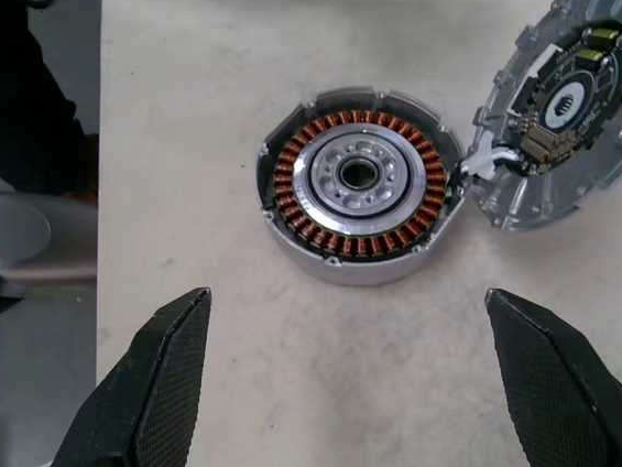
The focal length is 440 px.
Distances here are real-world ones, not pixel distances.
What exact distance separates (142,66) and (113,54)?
23mm

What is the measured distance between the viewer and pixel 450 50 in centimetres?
25.4

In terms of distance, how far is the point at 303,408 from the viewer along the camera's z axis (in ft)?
0.565

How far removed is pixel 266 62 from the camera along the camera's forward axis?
0.839 ft

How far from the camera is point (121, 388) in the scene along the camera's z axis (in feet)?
0.222

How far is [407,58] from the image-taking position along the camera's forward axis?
0.252 m

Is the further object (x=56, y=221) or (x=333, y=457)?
(x=56, y=221)

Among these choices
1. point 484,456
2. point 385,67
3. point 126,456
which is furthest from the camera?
point 385,67

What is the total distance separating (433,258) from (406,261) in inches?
1.19

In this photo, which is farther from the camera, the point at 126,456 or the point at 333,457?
the point at 333,457

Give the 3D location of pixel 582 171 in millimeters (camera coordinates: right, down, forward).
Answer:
(76, -17, 122)

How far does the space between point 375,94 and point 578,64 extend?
0.281 ft

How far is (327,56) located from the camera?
0.256m

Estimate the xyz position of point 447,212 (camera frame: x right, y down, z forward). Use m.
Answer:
(0.057, -0.009, 0.183)

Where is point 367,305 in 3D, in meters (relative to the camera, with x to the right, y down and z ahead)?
(0.024, 0.031, 0.190)

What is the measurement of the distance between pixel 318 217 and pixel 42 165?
93.6 centimetres

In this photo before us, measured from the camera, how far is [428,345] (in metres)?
0.181

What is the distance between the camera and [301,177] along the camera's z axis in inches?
7.61

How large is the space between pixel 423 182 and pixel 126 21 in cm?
22.2

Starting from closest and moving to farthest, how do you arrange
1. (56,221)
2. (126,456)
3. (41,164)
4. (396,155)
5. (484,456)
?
(126,456) → (484,456) → (396,155) → (56,221) → (41,164)

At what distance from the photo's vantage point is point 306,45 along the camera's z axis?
0.854 ft

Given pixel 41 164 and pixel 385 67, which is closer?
pixel 385 67

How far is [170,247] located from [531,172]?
0.155 meters
